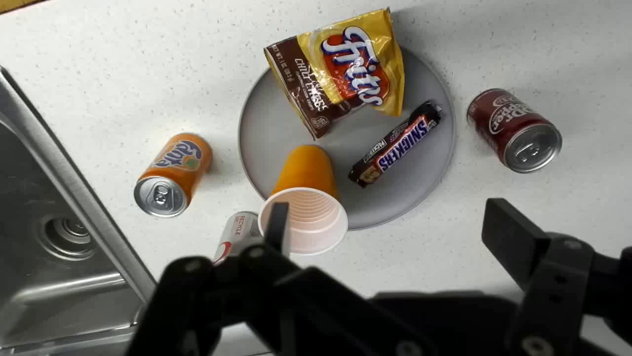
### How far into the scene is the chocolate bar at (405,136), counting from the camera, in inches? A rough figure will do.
16 in.

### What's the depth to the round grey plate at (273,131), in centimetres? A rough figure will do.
45 cm.

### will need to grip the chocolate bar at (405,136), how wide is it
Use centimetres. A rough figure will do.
3 cm.

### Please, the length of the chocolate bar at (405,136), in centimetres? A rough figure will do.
14 cm.

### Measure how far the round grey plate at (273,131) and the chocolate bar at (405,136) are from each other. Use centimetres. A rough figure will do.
16 cm.

